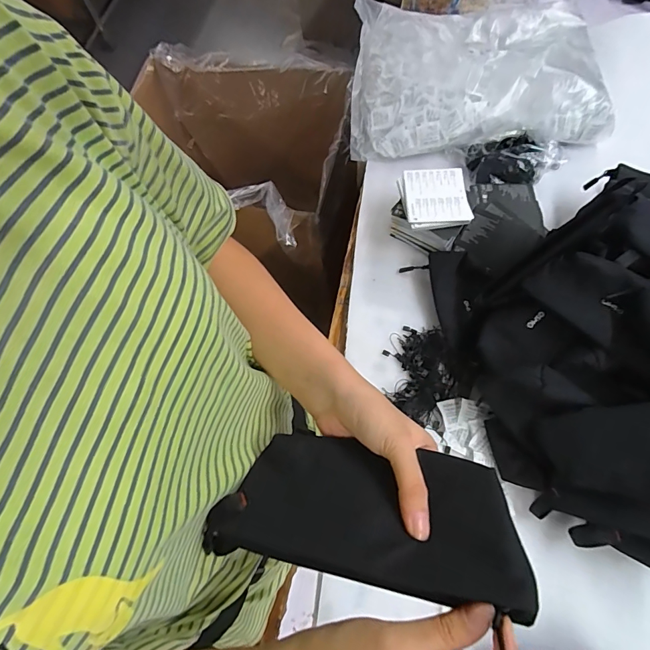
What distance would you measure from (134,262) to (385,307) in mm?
453

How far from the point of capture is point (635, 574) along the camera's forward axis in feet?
1.53

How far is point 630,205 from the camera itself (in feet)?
1.66

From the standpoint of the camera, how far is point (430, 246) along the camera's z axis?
2.101 ft

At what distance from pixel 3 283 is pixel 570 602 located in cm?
61.1

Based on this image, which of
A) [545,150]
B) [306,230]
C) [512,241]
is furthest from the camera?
[306,230]

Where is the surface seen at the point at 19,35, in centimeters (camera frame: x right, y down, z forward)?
(-13.0, -12.4, 17.8)

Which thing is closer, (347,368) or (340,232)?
(347,368)

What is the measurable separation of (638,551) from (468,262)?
1.337ft

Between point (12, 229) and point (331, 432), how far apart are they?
0.23m

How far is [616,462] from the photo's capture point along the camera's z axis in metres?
0.42

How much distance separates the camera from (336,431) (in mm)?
306

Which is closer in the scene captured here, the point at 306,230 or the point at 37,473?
the point at 37,473

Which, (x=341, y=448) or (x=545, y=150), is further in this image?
(x=545, y=150)

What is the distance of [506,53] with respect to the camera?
0.71 metres

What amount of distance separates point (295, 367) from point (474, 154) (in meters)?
0.57

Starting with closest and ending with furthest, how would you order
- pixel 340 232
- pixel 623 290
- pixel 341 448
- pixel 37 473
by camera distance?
1. pixel 37 473
2. pixel 341 448
3. pixel 623 290
4. pixel 340 232

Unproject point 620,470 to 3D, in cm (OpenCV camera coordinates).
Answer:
(31.3, 15.3, 41.3)

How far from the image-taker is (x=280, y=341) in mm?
335

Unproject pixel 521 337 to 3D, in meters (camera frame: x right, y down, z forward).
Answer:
(0.257, 0.017, 0.515)

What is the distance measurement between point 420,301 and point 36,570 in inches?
21.14

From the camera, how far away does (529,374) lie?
46.8cm

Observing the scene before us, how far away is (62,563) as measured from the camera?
181 millimetres
